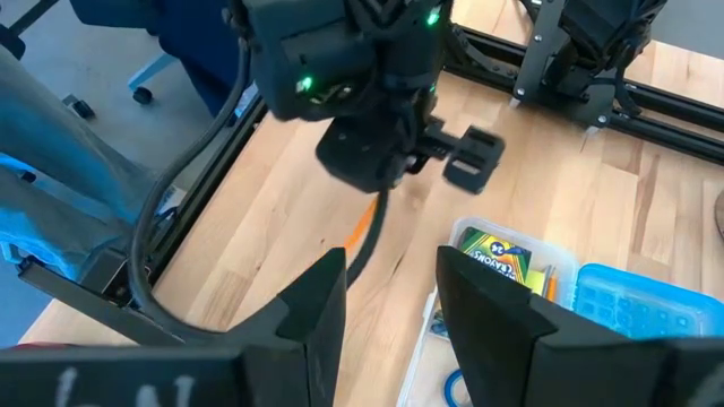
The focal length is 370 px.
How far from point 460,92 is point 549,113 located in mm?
123

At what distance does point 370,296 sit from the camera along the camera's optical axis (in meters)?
0.393

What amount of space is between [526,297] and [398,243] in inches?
13.60

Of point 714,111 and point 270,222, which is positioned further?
point 714,111

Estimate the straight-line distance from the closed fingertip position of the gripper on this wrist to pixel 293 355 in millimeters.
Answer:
63

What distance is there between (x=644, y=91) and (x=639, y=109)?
0.061 metres

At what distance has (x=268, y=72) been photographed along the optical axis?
0.624 feet

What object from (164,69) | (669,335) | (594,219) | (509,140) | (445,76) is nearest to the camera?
(669,335)

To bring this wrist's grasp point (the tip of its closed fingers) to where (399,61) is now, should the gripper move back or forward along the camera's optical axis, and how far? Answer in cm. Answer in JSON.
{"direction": "forward", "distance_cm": 11.5}

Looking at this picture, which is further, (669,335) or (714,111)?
(714,111)

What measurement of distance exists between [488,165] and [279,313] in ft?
0.793

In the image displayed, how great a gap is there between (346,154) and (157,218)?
26.6cm

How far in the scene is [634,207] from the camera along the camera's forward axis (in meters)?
0.442

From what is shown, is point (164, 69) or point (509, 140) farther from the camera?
point (164, 69)

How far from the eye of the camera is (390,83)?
239 millimetres

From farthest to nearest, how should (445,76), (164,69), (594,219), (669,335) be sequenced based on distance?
(164,69) → (445,76) → (594,219) → (669,335)

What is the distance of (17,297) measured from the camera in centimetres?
111.8

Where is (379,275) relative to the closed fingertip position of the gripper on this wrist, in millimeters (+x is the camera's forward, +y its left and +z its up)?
(294, -12, -62)

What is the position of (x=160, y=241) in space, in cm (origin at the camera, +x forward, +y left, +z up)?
(40.4, 22.2, -4.3)

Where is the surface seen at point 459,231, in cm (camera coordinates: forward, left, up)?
(39.8, -10.9, -3.1)

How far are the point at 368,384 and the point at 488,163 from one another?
0.241 metres

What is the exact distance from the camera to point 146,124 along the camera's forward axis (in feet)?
4.950

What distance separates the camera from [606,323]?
37.6cm

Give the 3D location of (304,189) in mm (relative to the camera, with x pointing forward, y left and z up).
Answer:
(445, 66, 16)

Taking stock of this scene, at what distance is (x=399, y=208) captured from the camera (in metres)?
0.436

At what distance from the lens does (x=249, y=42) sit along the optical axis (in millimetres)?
193

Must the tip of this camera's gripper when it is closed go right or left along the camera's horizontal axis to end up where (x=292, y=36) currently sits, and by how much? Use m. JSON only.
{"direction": "left", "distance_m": 0.044}
